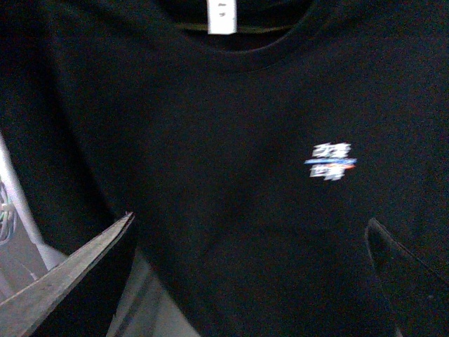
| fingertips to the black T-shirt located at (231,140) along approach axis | 144 mm |
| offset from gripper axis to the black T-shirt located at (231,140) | left by 3 mm / down by 30 mm |
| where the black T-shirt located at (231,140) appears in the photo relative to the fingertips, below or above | above |
